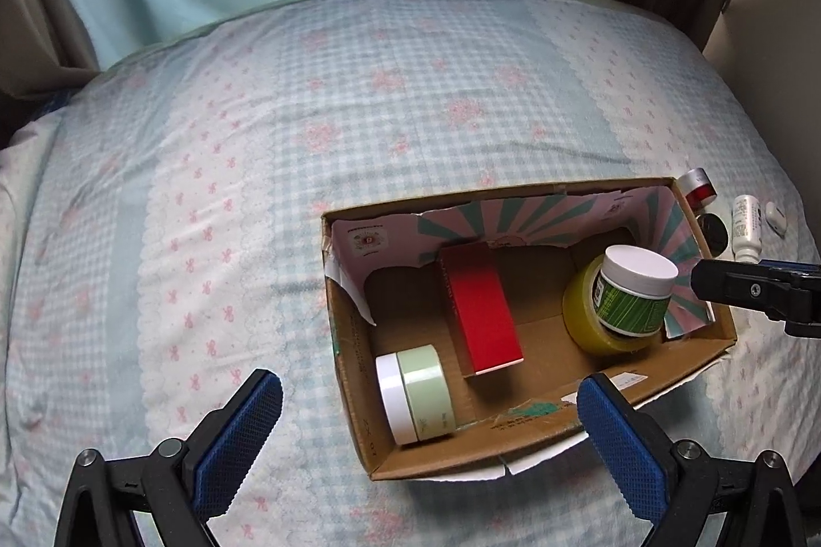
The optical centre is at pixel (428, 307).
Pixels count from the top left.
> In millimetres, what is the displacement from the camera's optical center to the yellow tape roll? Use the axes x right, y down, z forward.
(131, 41, 286)
